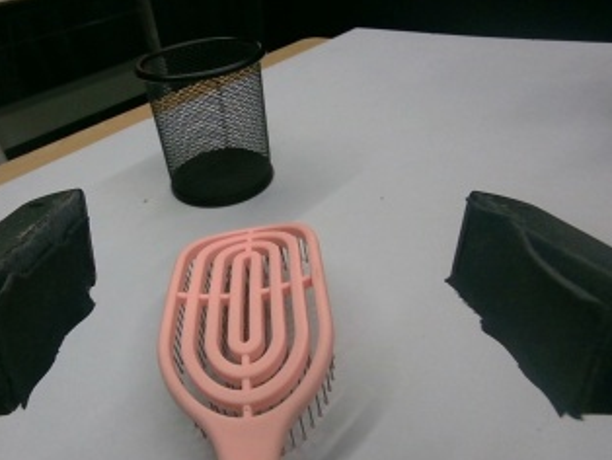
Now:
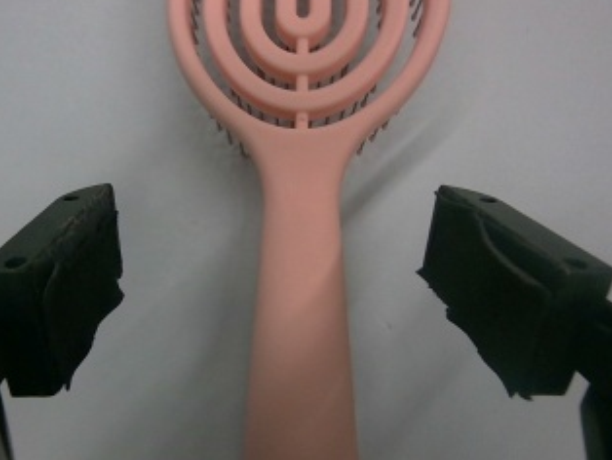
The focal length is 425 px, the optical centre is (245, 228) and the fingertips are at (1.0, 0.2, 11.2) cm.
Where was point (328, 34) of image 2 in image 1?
[261, 350]
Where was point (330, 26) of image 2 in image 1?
[263, 345]
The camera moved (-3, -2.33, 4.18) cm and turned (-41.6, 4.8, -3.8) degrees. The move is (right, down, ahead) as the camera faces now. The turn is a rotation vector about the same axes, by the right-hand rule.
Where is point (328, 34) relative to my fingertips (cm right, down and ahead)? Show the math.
Match in image 1: (261, 350)
Lens distortion: small
Corrected for the turn = (261, 350) rotated by (41.6, -4.8, 3.8) degrees = (226, 24)
Shift in x = 226 - 328 = -102 px
Pixels from centre = 226 - 245 = -19 px
Depth = (focal length * move right - pixels from centre * move ahead) / shift = (425 * (-3) - (-19) * 4.18) / (-102) = (-1275 - (-79.42)) / (-102) = -1195.58 / (-102) = 11.7 cm
Right of the camera = (x - centre x) * depth / focal length = (328 - 245) * 11.7 / 425 = 2.3 cm
Down from the camera = (y - centre y) * depth / focal length = (34 - 228) * 11.7 / 425 = -5.3 cm
From the fingertips = (right, down, depth) - fingertips = (2.3, -5.3, 11.7) - (1.0, 0.2, 11.2) = (1.3, -5.5, 0.5) cm
If I closed now, would that point be between the fingertips? no
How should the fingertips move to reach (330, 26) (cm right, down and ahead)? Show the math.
Match in image 1: (263, 345)
Lens distortion: small
Corrected for the turn = (263, 345) rotated by (41.6, -4.8, 3.8) degrees = (229, 19)
Shift in x = 229 - 330 = -101 px
Pixels from centre = 229 - 245 = -16 px
Depth = (focal length * move right - pixels from centre * move ahead) / shift = (425 * (-3) - (-16) * 4.18) / (-101) = (-1275 - (-66.88)) / (-101) = -1208.12 / (-101) = 12.0 cm
Right of the camera = (x - centre x) * depth / focal length = (330 - 245) * 12.0 / 425 = 2.4 cm
Down from the camera = (y - centre y) * depth / focal length = (26 - 228) * 12.0 / 425 = -5.7 cm
From the fingertips = (right, down, depth) - fingertips = (2.4, -5.7, 12.0) - (1.0, 0.2, 11.2) = (1.4, -5.9, 0.8) cm
If I closed now, would that point be between the fingertips? no
